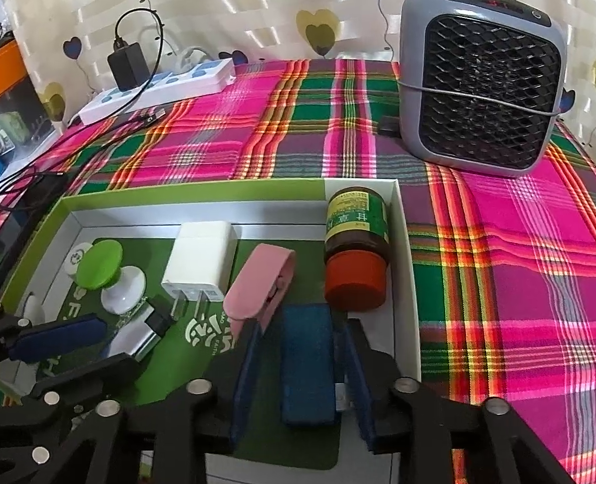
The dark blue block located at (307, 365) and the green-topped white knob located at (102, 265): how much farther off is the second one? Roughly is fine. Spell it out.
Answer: three centimetres
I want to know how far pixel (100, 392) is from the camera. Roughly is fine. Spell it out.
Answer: ten centimetres
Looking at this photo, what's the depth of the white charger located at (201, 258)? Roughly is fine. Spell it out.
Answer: fifteen centimetres
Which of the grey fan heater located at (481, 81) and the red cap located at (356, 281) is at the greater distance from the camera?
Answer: the grey fan heater
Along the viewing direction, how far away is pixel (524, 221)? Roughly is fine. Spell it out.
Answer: seventeen centimetres
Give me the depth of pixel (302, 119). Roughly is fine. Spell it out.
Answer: twenty-seven centimetres
